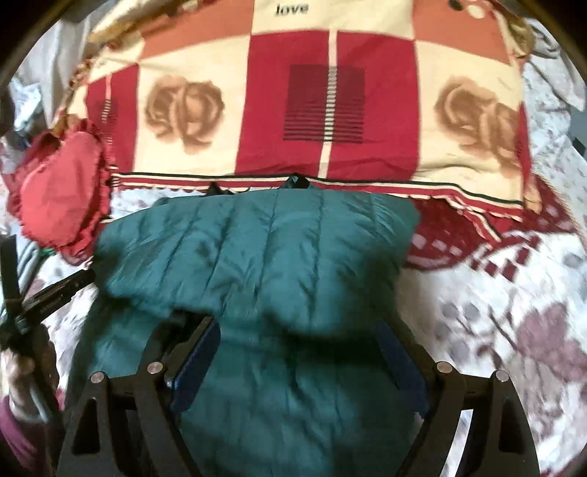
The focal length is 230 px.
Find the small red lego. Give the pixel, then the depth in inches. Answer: Not found.
Can you measure the spot at (110, 266) to the spot at (255, 262) (inches)? Answer: 8.5
Kindly provide the distance between the spot at (259, 141) and the spot at (225, 82). Measure in inches. Answer: 5.4
Give the pixel coordinates of a teal jacket. Answer: (256, 253)
